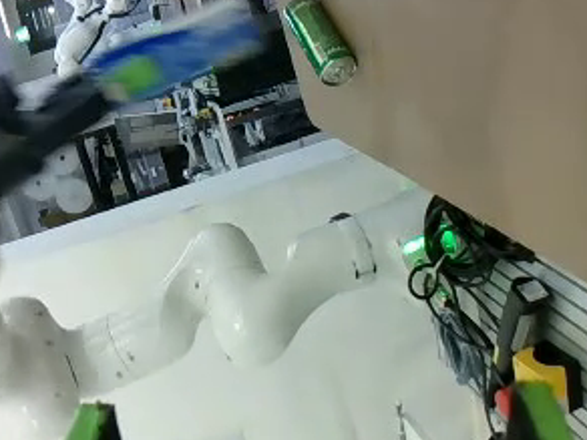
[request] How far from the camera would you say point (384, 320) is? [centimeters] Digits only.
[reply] 223.6
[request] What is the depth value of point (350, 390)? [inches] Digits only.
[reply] 89.8
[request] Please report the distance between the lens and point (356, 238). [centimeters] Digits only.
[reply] 107.0
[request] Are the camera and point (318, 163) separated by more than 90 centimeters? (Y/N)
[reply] Y
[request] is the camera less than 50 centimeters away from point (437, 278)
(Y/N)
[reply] N
